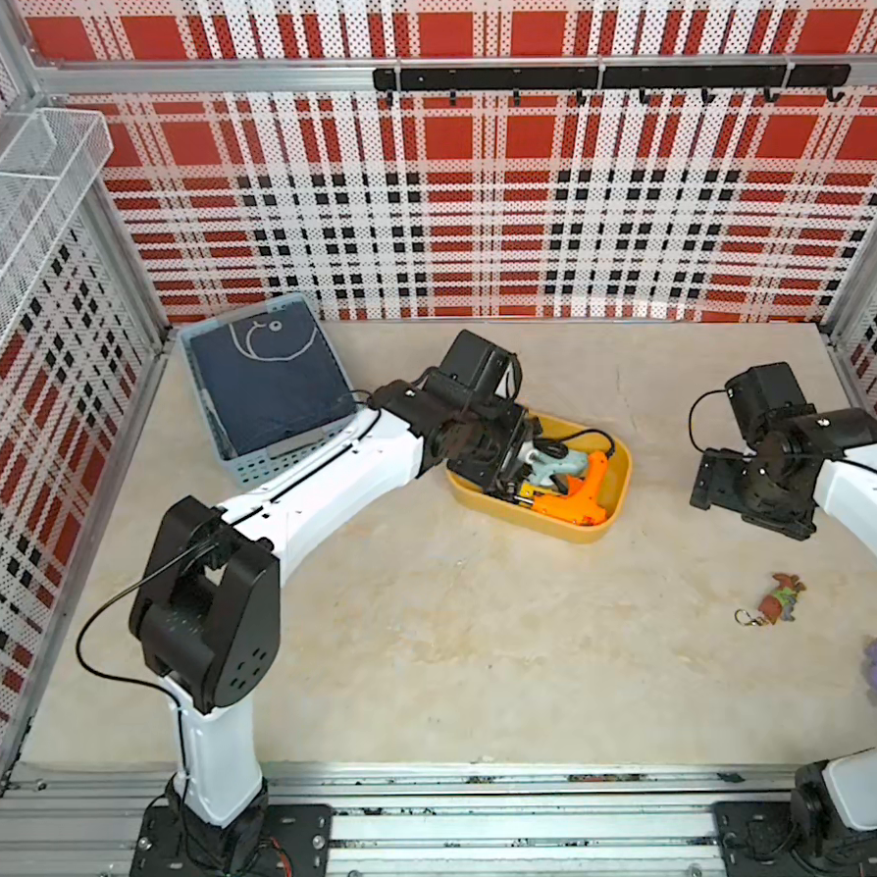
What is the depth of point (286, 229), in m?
1.142
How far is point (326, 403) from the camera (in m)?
1.052
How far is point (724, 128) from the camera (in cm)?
100.5
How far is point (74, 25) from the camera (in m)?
0.879
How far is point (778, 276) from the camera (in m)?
1.217
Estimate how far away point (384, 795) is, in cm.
80.1
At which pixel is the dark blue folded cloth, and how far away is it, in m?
(267, 378), 1.082 m
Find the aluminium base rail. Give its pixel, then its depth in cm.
(421, 859), 74.2 cm
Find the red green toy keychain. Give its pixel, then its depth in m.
(779, 605), 0.904 m
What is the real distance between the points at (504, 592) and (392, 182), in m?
0.613
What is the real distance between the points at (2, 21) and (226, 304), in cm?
51.3
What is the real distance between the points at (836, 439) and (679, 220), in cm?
63.2
